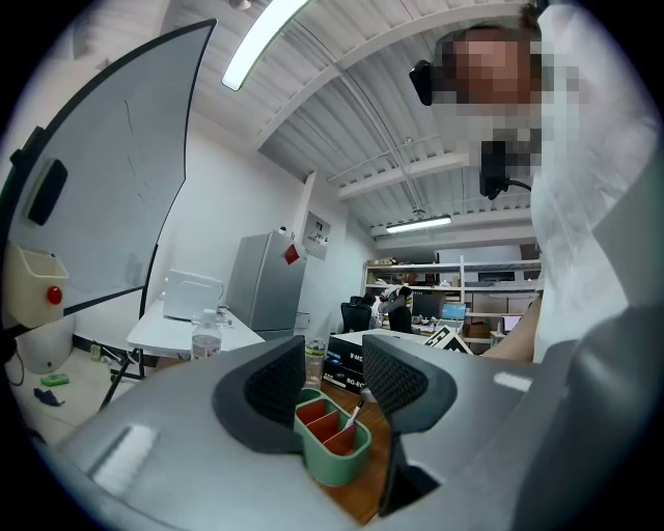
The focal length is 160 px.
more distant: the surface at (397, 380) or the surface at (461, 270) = The surface at (461, 270).
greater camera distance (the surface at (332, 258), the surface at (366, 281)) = The surface at (366, 281).
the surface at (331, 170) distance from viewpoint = 2.33 metres.
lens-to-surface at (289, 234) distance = 2.11 metres.
